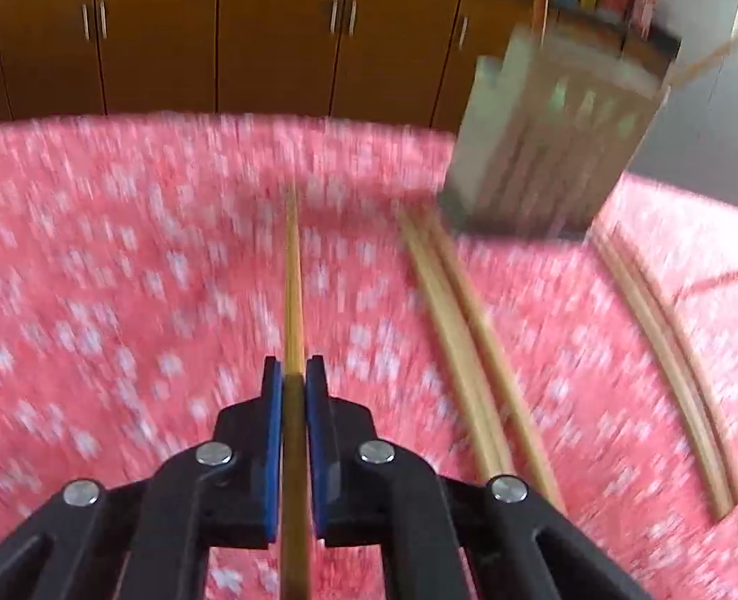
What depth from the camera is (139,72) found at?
1052 mm

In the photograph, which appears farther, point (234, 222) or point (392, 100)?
point (392, 100)

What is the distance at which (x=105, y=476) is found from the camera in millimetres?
137

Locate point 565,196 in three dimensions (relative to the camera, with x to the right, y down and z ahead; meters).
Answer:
(0.144, -0.070, 0.281)

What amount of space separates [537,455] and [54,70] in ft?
4.967

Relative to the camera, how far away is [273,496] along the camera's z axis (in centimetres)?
7.2

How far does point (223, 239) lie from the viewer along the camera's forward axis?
0.239 meters

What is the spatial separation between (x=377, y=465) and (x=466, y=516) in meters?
0.021

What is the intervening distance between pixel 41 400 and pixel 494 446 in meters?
0.207

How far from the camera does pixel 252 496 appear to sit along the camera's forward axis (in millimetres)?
70

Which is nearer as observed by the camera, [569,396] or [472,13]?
[569,396]

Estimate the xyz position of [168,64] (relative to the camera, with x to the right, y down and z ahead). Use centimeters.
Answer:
(-59.3, -72.3, 106.3)

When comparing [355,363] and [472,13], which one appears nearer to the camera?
[355,363]

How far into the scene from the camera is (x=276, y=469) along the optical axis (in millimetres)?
79

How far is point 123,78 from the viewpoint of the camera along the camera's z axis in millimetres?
1048

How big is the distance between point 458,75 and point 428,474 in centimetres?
152.8

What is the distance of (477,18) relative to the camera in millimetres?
1174

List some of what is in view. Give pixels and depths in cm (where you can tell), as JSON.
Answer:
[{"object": "long yellow bamboo chopstick", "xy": [292, 285]}, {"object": "pale perforated plastic utensil holder", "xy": [547, 153], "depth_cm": 24.7}]
